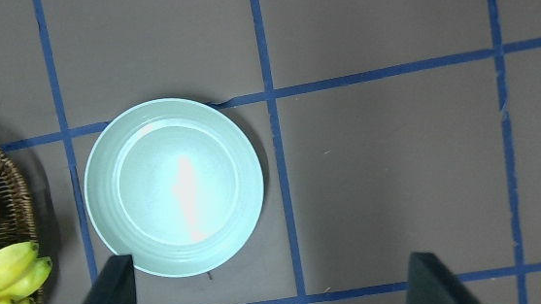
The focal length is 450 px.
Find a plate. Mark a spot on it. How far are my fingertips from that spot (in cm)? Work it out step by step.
Where the fingertips would meet: at (271, 263), depth ≈ 15.9 cm
Plate: at (173, 183), depth ≈ 51.5 cm
Forward = object depth − fingertip depth = 51.5 − 15.9 = 35.6 cm
Right of the fingertips ≈ -8.5 cm
Down from the fingertips ≈ -0.5 cm
Distance = √(forward² + right² + down²) = √(35.6² + (-8.5)² + (-0.5)²) = 36.6 cm
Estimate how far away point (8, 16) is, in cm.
50.9
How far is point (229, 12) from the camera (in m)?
0.495
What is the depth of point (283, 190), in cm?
51.4
